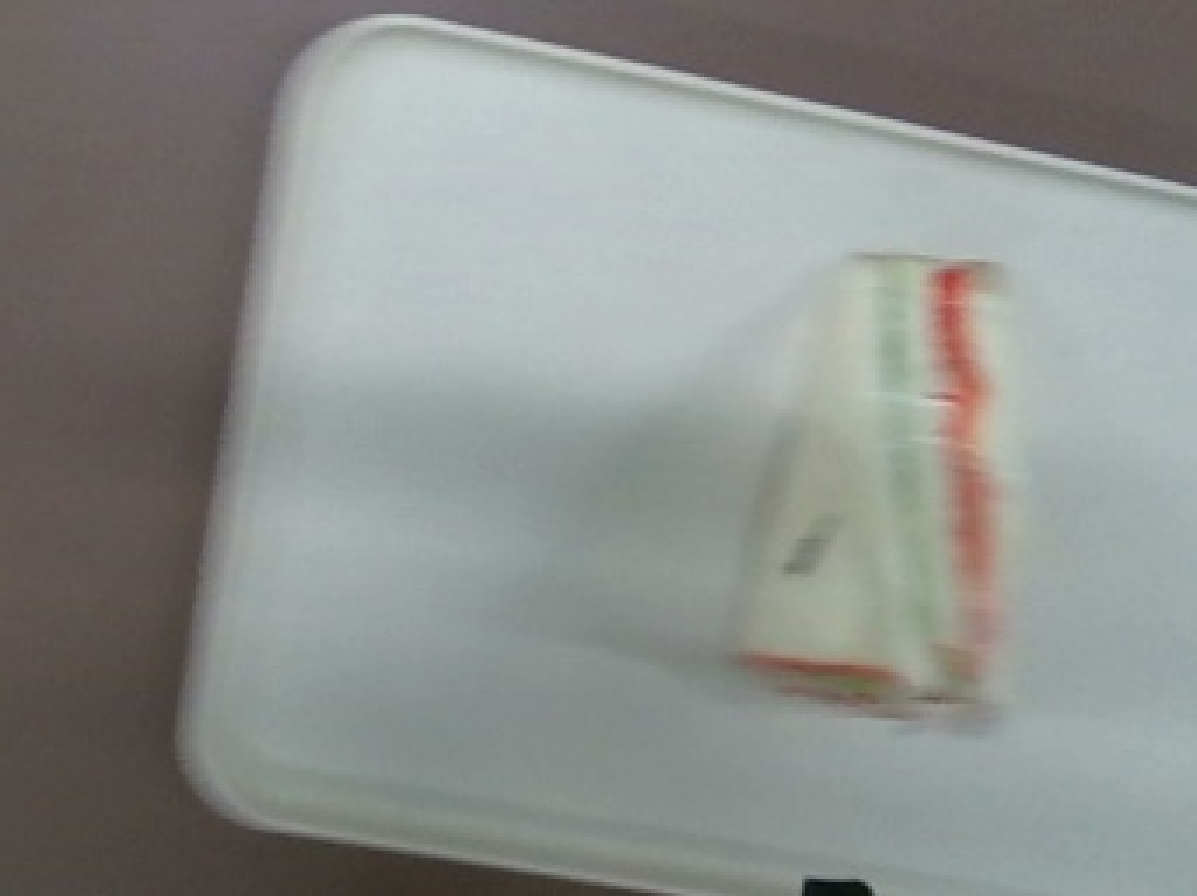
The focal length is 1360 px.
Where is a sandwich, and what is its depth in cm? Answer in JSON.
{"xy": [894, 495], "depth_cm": 44.0}
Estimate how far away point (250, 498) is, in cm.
43.4
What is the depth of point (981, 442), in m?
0.437
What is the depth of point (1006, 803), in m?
0.469
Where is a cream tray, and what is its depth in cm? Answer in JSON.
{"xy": [502, 376], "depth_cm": 42.8}
